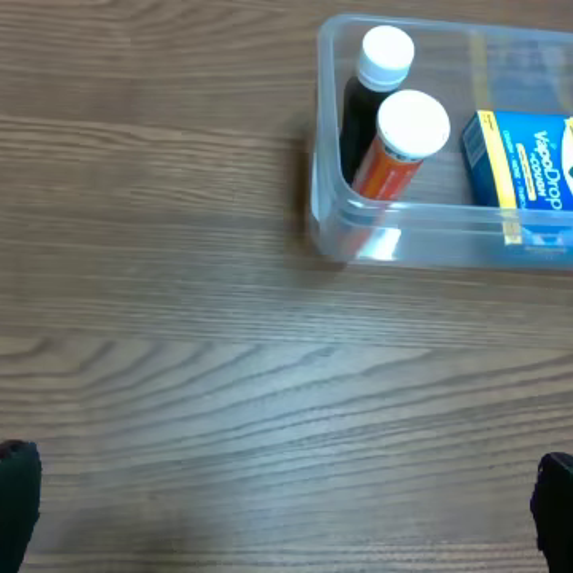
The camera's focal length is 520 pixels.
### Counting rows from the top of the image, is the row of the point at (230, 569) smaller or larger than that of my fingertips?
larger

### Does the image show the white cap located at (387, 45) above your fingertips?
yes

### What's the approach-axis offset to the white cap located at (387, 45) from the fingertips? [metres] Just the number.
0.241

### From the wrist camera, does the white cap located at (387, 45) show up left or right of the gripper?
right

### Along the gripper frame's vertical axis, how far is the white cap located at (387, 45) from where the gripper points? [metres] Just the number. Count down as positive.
-0.067

